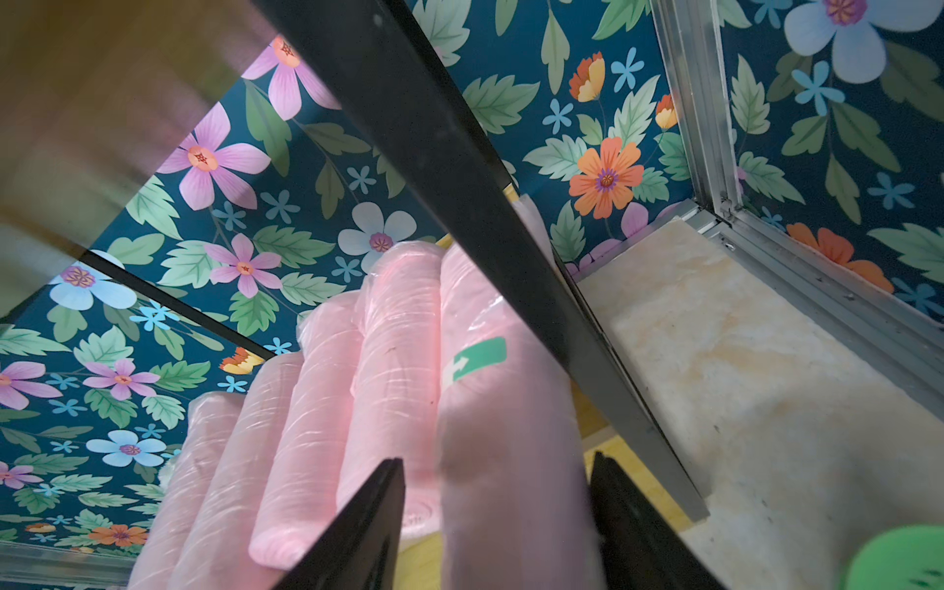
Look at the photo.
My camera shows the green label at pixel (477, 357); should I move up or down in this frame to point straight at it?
Up.
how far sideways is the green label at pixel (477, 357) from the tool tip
0.3 inches to the left.
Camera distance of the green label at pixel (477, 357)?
4.0 inches.
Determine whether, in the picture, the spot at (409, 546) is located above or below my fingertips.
Below.
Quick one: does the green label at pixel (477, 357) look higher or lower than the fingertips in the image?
Higher.
